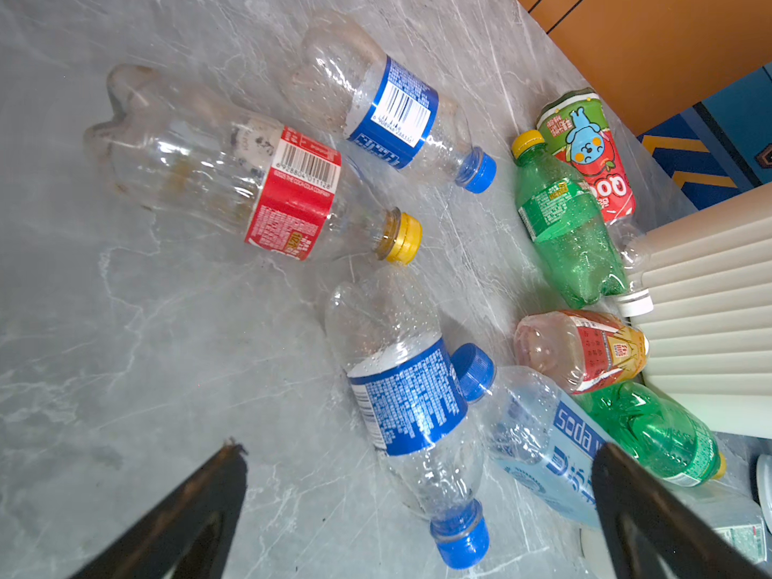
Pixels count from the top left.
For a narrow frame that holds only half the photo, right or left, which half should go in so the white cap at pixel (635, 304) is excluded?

left

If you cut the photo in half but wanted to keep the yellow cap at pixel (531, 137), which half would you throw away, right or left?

left

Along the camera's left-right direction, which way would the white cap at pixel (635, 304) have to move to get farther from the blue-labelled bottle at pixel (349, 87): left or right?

right

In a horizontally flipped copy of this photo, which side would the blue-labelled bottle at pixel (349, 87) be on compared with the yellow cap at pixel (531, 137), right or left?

right

